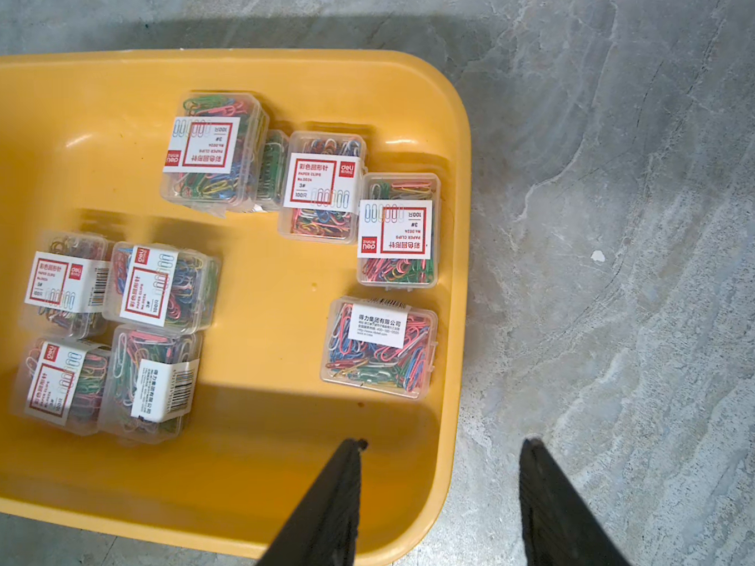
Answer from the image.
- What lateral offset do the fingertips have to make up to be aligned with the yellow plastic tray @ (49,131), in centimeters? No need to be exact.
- 31 cm to the left
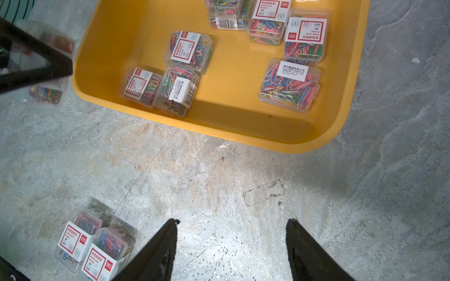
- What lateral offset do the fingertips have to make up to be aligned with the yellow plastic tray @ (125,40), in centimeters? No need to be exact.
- 19 cm to the left
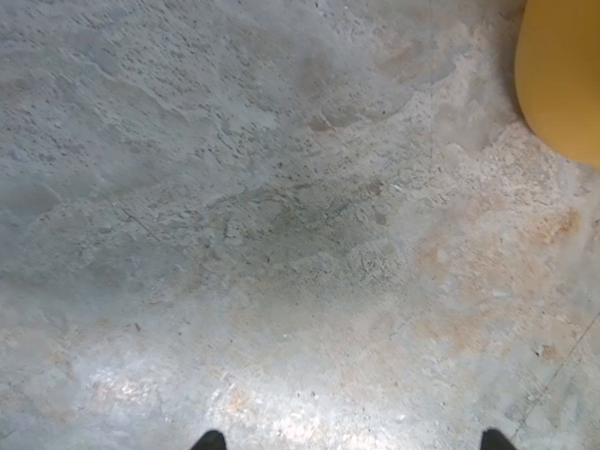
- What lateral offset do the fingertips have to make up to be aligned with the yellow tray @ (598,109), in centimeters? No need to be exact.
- 8 cm to the right
